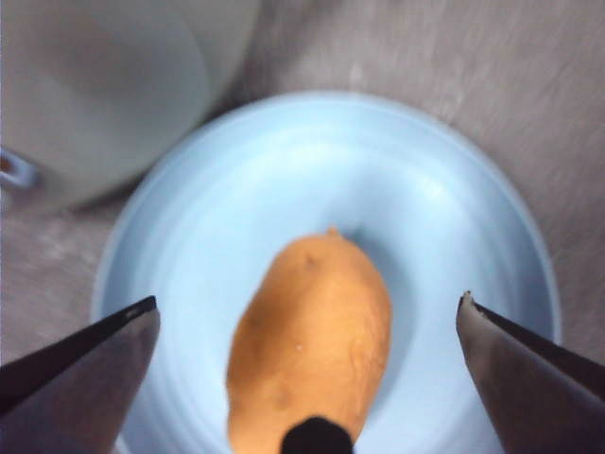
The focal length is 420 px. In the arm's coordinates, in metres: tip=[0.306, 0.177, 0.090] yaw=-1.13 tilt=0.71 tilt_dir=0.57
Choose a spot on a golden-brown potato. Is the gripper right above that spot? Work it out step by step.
Golden-brown potato: pixel (313, 343)
Where the gripper would land: (314, 314)
Gap right in the picture ≈ 0.000 m
Gap up in the picture ≈ -0.010 m
Picture right, in the arm's axes = (cos(yaw), sin(yaw)) = (cos(-1.13), sin(-1.13)) = (0.427, -0.904)
Picture up, in the arm's axes = (-sin(yaw), cos(yaw)) = (0.904, 0.427)
Move = gap right * picture right + gap up * picture up = 0.000 * (0.427, -0.904) + (-0.010) * (0.904, 0.427) = (-0.009, -0.004) m
New position = tip + move = (0.306, 0.177) + (-0.009, -0.004) = (0.297, 0.173) m
Length of the move = sqrt((-0.009)^2 + (-0.004)^2) = 0.010 m
Lined up (within 0.02 m)? 0.010 < 0.02, so yes
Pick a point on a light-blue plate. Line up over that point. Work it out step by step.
Light-blue plate: pixel (444, 209)
Where the gripper would land: (314, 314)
Gap right in the picture ≈ 0.059 m
Gap up in the picture ≈ 0.057 m
Picture right, in the arm's axes = (cos(yaw), sin(yaw)) = (cos(-1.13), sin(-1.13)) = (0.427, -0.904)
Picture up, in the arm's axes = (-sin(yaw), cos(yaw)) = (0.904, 0.427)
Move = gap right * picture right + gap up * picture up = 0.059 * (0.427, -0.904) + 0.057 * (0.904, 0.427) = (0.077, -0.029) m
New position = tip + move = (0.306, 0.177) + (0.077, -0.029) = (0.383, 0.148) m
Length of the move = sqrt(0.077^2 + (-0.029)^2) = 0.082 m
Lined up before moving (within 0.02 m)? 0.082 >= 0.02, so no
